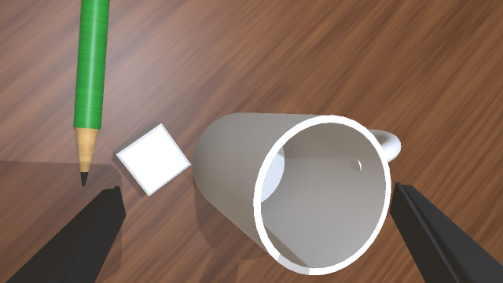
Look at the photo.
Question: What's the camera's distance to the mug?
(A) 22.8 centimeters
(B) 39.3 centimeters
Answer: A

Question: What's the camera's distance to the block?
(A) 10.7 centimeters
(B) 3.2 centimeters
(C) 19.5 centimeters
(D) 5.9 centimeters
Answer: C

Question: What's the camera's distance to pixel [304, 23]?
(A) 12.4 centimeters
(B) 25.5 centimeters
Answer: B

